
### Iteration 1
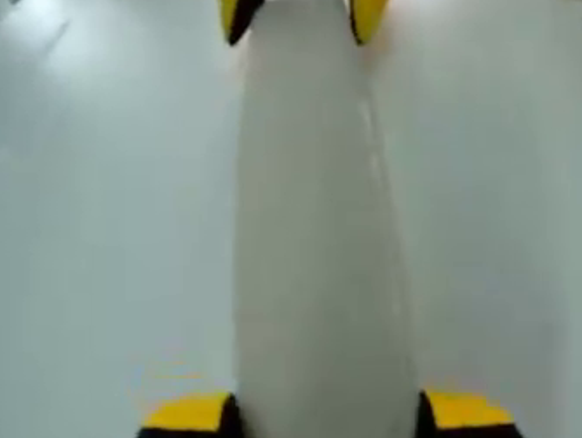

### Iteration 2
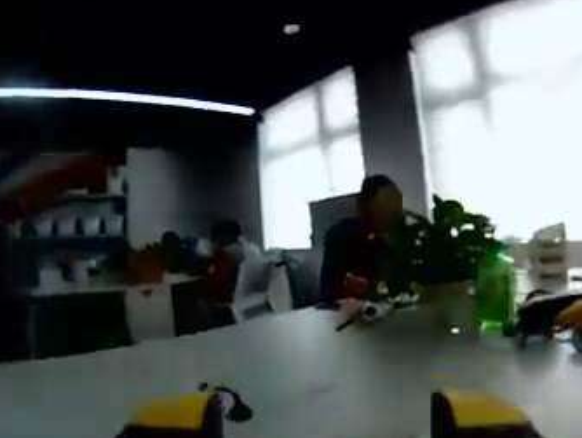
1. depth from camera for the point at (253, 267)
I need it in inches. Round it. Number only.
112
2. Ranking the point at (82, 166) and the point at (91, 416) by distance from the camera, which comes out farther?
point at (82, 166)
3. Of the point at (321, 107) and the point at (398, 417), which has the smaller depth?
point at (398, 417)
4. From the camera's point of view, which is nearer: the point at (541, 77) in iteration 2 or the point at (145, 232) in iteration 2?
point at (541, 77) in iteration 2
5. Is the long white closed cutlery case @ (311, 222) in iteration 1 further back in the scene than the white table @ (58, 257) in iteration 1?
No
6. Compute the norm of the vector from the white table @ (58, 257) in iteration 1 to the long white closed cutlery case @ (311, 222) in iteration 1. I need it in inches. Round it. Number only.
6
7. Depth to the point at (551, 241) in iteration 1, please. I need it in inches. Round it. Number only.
5
